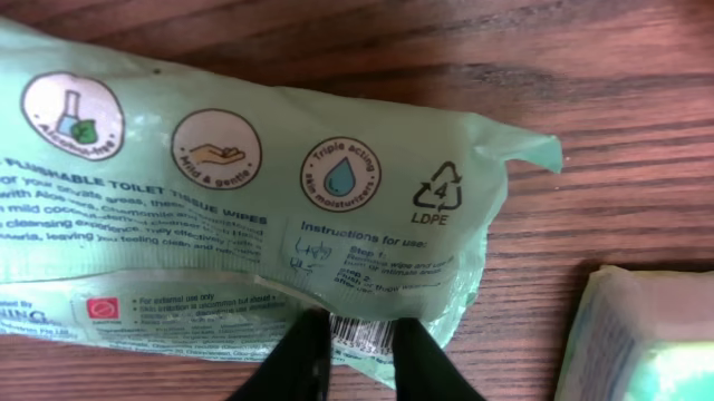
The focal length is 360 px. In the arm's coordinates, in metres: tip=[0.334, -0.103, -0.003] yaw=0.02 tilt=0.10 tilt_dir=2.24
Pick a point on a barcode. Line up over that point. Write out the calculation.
Barcode: pixel (365, 335)
Spot straight below the gripper: (354, 329)
Error right in the picture ≈ 0.003 m
Error up in the picture ≈ 0.001 m
Picture right, in the arm's axes = (cos(yaw), sin(yaw)) = (cos(0.02), sin(0.02)) = (1.000, 0.020)
Picture up, in the arm's axes = (-sin(yaw), cos(yaw)) = (-0.020, 1.000)
Move = error right × picture right + error up × picture up = 0.003 × (1.000, 0.020) + 0.001 × (-0.020, 1.000) = (0.003, 0.001) m
New position = tip + move = (0.334, -0.103) + (0.003, 0.001) = (0.337, -0.102) m
Length of the move = √(0.003² + 0.001²) = 0.003 m
Lined up already (within 0.02 m)? 0.003 < 0.02, so yes
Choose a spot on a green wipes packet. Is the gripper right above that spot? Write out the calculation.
Green wipes packet: pixel (219, 199)
Spot straight below the gripper: (354, 329)
Error right in the picture ≈ -0.029 m
Error up in the picture ≈ 0.038 m
Picture right, in the arm's axes = (cos(yaw), sin(yaw)) = (cos(0.02), sin(0.02)) = (1.000, 0.020)
Picture up, in the arm's axes = (-sin(yaw), cos(yaw)) = (-0.020, 1.000)
Move = error right × picture right + error up × picture up = -0.029 × (1.000, 0.020) + 0.038 × (-0.020, 1.000) = (-0.030, 0.037) m
New position = tip + move = (0.334, -0.103) + (-0.030, 0.037) = (0.304, -0.066) m
Length of the move = √((-0.030)² + 0.037²) = 0.048 m
Lined up (within 0.02 m)? 0.048 ≥ 0.02, so no
